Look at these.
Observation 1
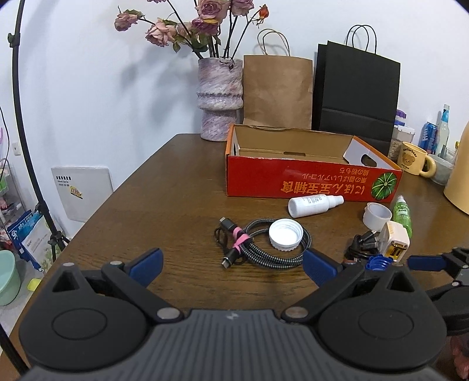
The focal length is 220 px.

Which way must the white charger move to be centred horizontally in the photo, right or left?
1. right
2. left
2. left
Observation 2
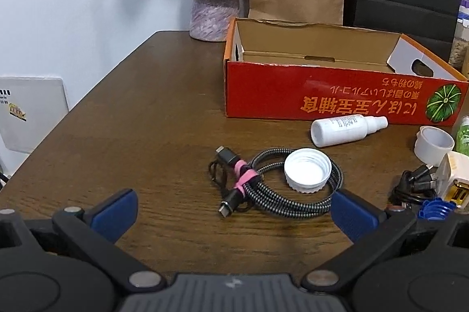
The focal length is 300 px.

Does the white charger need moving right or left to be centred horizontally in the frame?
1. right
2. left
2. left
